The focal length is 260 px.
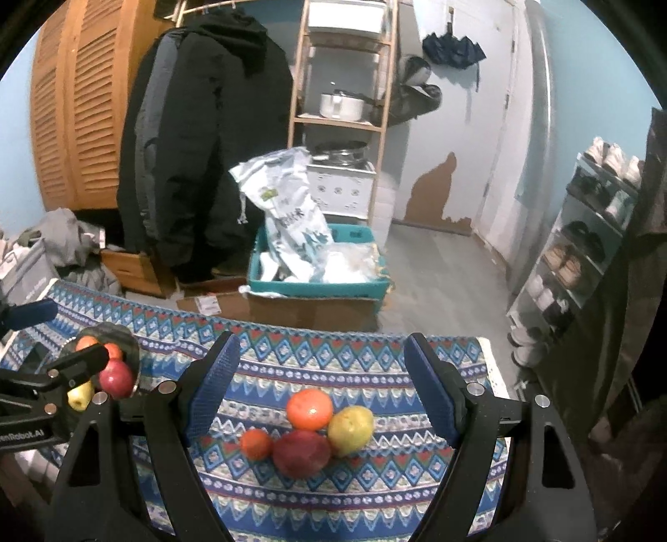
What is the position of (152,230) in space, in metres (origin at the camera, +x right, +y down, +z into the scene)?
(-0.513, -0.117, 0.647)

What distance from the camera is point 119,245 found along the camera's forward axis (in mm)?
852

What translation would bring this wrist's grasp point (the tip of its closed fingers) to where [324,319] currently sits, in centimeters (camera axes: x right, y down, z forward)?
(0.3, 9.6, 55.6)

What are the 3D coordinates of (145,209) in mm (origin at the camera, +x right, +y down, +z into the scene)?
(-517, -175, 606)

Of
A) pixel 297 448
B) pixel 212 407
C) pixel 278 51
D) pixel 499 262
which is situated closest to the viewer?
pixel 212 407

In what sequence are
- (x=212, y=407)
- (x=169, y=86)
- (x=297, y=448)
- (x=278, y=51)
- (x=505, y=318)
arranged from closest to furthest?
(x=212, y=407)
(x=297, y=448)
(x=169, y=86)
(x=278, y=51)
(x=505, y=318)

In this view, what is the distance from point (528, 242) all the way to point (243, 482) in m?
1.580

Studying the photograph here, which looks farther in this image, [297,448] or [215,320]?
[215,320]

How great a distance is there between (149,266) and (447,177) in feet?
5.764

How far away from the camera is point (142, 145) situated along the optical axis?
502 mm

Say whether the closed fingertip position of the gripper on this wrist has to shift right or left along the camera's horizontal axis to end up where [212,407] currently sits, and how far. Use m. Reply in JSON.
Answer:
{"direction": "left", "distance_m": 0.041}

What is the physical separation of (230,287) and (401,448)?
0.762 m

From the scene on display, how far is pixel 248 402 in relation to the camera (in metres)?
0.349

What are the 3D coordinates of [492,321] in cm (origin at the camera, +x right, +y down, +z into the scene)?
(83.3, 25.3, 104.7)

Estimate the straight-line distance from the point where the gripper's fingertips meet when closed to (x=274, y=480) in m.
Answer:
0.287

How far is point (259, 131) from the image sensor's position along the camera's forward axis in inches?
24.87

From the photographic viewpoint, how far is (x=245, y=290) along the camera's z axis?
0.620m

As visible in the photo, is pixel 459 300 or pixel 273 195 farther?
pixel 459 300

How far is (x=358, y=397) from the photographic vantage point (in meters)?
0.379

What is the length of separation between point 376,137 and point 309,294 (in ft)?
2.371

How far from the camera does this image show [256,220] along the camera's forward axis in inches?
28.35

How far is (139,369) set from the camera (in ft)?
0.986

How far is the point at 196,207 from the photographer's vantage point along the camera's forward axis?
2.115 feet

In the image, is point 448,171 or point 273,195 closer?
point 273,195

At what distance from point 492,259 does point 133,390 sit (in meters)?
1.931

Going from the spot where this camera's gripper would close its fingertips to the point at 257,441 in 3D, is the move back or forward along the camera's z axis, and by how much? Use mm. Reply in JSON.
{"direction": "forward", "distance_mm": 141}

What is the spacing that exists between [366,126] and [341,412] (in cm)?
75.6
